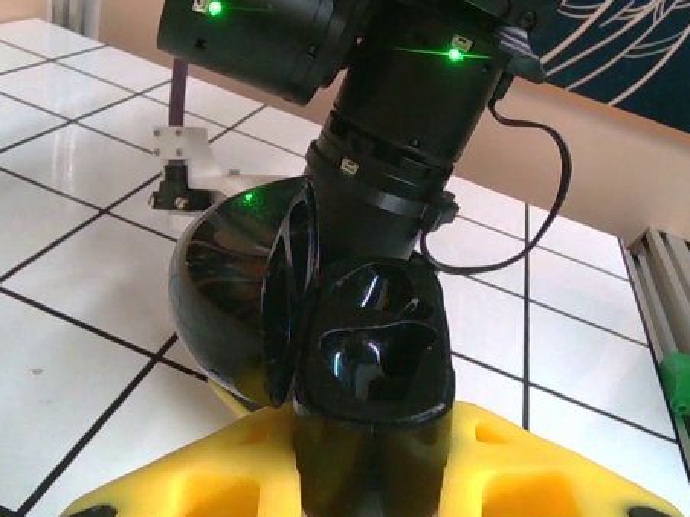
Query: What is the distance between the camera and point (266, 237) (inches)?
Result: Depth: 3.1 in.
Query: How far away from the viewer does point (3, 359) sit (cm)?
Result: The camera is 29.0 cm from point (3, 359).
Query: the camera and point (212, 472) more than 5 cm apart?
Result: yes
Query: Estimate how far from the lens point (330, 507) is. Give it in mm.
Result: Point (330, 507) sits about 75 mm away.
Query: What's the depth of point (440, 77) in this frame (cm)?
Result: About 21.3 cm.
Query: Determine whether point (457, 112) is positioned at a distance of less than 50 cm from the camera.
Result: yes
